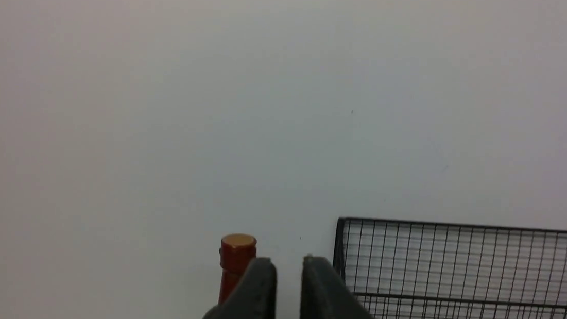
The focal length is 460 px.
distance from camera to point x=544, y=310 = 534 millimeters
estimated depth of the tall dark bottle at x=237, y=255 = 386 millimeters
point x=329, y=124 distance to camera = 494 millimeters
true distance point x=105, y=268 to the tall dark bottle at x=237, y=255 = 223 millimeters
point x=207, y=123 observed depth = 494 millimeters
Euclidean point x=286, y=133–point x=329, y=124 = 47 millimeters
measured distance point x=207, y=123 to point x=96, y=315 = 265 millimeters
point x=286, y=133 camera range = 496 millimeters
